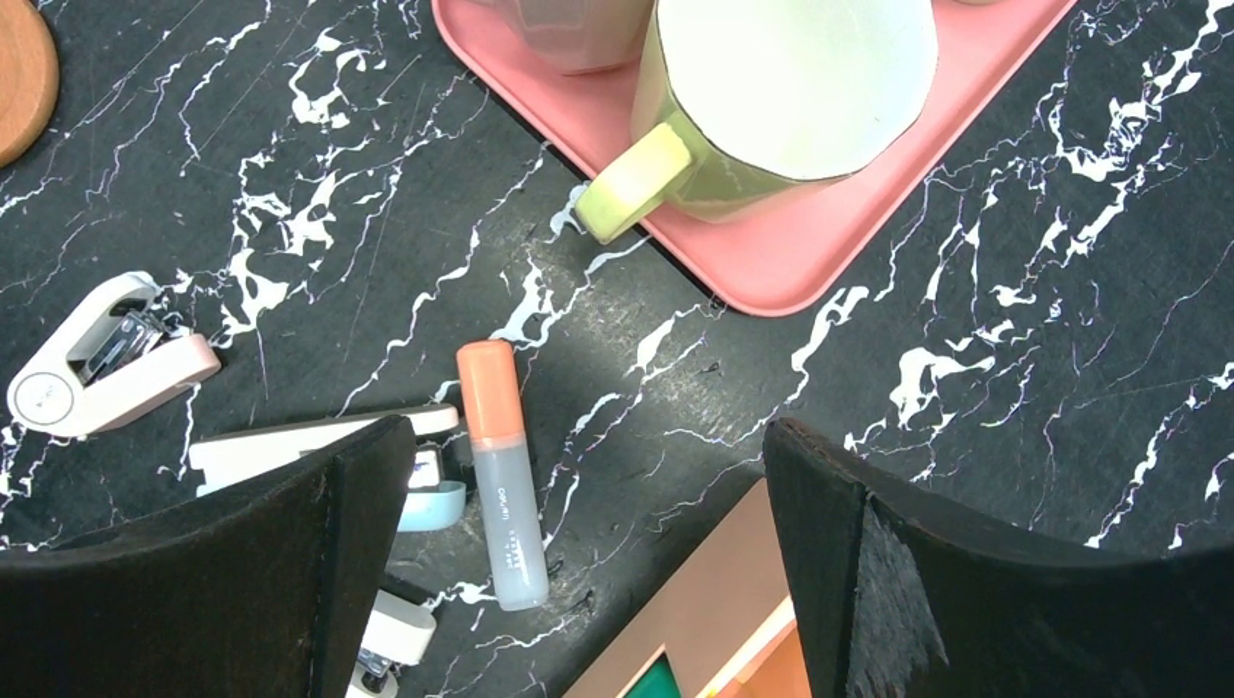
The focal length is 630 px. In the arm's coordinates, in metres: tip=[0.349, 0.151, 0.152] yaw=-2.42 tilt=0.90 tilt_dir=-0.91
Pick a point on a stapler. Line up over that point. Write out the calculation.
Stapler: pixel (101, 371)
Where the gripper would land: (572, 401)
Error right in the picture ≈ -0.188 m
Error up in the picture ≈ 0.014 m
Picture right, in the arm's axes = (cos(yaw), sin(yaw)) = (cos(-2.42), sin(-2.42)) = (-0.751, -0.661)
Picture up, in the arm's axes = (-sin(yaw), cos(yaw)) = (0.661, -0.751)
Move = error right * picture right + error up * picture up = -0.188 * (-0.751, -0.661) + 0.014 * (0.661, -0.751) = (0.150, 0.114) m
Target = tip + move = (0.349, 0.151) + (0.150, 0.114) = (0.499, 0.265) m
Length of the move = sqrt(0.150^2 + 0.114^2) = 0.188 m
Lined up before moving (within 0.02 m)? 0.188 >= 0.02, so no
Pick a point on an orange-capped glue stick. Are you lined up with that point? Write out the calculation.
Orange-capped glue stick: pixel (502, 473)
Where the gripper would land: (572, 401)
Error right in the picture ≈ -0.030 m
Error up in the picture ≈ -0.030 m
Picture right, in the arm's axes = (cos(yaw), sin(yaw)) = (cos(-2.42), sin(-2.42)) = (-0.751, -0.661)
Picture up, in the arm's axes = (-sin(yaw), cos(yaw)) = (0.661, -0.751)
Move = error right * picture right + error up * picture up = -0.030 * (-0.751, -0.661) + (-0.030) * (0.661, -0.751) = (0.003, 0.042) m
Target = tip + move = (0.349, 0.151) + (0.003, 0.042) = (0.352, 0.193) m
Length of the move = sqrt(0.003^2 + 0.042^2) = 0.042 m
Lined up (within 0.02 m)? 0.042 >= 0.02, so no
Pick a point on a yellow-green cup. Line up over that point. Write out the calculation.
Yellow-green cup: pixel (771, 86)
Where the gripper would land: (572, 401)
Error right in the picture ≈ 0.053 m
Error up in the picture ≈ 0.093 m
Picture right, in the arm's axes = (cos(yaw), sin(yaw)) = (cos(-2.42), sin(-2.42)) = (-0.751, -0.661)
Picture up, in the arm's axes = (-sin(yaw), cos(yaw)) = (0.661, -0.751)
Move = error right * picture right + error up * picture up = 0.053 * (-0.751, -0.661) + 0.093 * (0.661, -0.751) = (0.022, -0.105) m
Target = tip + move = (0.349, 0.151) + (0.022, -0.105) = (0.371, 0.046) m
Length of the move = sqrt(0.022^2 + (-0.105)^2) = 0.107 m
Lined up before moving (within 0.02 m)? 0.107 >= 0.02, so no
